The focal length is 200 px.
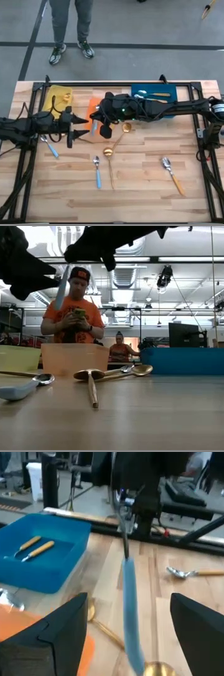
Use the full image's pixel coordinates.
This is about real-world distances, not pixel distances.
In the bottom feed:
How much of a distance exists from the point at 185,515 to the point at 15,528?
77.0 centimetres

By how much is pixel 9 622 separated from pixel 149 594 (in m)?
0.275

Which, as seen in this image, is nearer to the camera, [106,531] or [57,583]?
[57,583]

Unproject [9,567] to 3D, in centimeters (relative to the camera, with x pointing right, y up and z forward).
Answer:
(-19.0, -0.6, 37.0)

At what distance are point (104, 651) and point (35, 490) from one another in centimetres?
375.8

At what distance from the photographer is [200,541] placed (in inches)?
27.27

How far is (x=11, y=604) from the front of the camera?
33.0 cm

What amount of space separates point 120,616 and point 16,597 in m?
0.187

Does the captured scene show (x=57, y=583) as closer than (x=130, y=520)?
Yes

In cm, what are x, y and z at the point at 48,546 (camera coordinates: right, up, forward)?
(-16.9, 4.7, 53.9)

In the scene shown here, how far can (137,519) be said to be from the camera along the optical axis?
661 mm

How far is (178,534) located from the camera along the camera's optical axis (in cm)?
71.4

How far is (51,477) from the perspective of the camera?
1775 mm

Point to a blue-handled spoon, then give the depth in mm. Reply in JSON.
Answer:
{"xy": [130, 604], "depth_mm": 131}

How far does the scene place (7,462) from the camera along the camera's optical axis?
4207 millimetres

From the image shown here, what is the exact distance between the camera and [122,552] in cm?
58.7

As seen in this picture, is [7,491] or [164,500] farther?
[7,491]

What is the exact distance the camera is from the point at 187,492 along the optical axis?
40.19 inches
